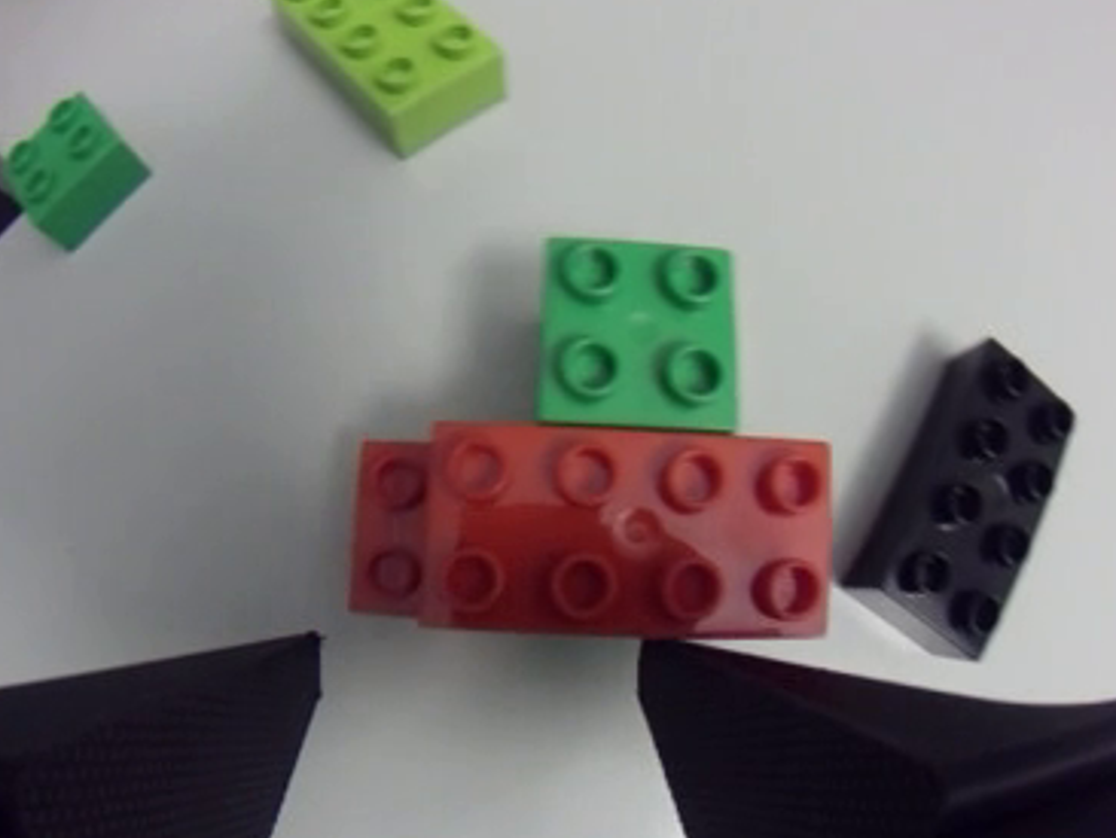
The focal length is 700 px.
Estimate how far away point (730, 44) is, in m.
0.155
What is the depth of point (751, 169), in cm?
14.9
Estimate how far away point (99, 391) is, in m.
0.151
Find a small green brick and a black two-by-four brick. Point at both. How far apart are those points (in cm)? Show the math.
Small green brick: pixel (641, 358), depth ≈ 10.5 cm
Black two-by-four brick: pixel (937, 565), depth ≈ 11.4 cm
Difference in the image plane ≈ 7.3 cm
Depth difference = 11.4 − 10.5 = 0.9 cm
Straight-line distance = √(difference in the image plane² + depth difference²) = √(7.3² + 0.9²) = 7.4 cm
